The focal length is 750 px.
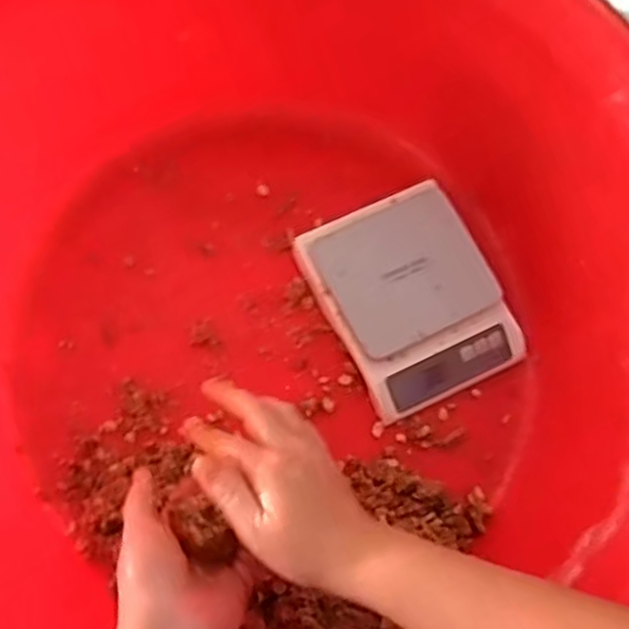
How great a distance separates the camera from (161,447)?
2.079 feet

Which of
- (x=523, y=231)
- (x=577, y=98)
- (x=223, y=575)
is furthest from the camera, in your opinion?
(x=523, y=231)

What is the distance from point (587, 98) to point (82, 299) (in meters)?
0.452

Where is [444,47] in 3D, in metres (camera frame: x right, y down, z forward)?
(0.109, -0.223, 0.677)

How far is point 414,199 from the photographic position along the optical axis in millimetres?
699

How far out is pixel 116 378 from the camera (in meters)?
0.660

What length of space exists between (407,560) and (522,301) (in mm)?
336

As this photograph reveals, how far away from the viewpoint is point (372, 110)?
28.57 inches

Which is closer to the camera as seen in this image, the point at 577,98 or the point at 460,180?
the point at 577,98

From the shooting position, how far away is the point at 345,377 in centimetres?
67.0

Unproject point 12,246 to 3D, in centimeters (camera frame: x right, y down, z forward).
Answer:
(-27.0, -5.9, 66.9)

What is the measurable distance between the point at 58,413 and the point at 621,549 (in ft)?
1.496

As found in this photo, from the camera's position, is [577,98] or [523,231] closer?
[577,98]

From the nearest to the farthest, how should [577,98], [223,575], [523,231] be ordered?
[223,575] → [577,98] → [523,231]

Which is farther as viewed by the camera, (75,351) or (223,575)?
(75,351)

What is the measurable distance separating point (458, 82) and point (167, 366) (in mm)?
354

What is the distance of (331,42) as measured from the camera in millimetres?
707

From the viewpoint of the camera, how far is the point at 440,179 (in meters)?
0.731

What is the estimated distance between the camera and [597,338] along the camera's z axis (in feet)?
2.039

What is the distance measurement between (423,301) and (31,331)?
1.143 ft

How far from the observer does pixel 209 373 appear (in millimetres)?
657

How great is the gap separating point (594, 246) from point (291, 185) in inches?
11.55

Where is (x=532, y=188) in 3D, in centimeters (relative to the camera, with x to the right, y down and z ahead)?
(18.6, -10.5, 67.6)
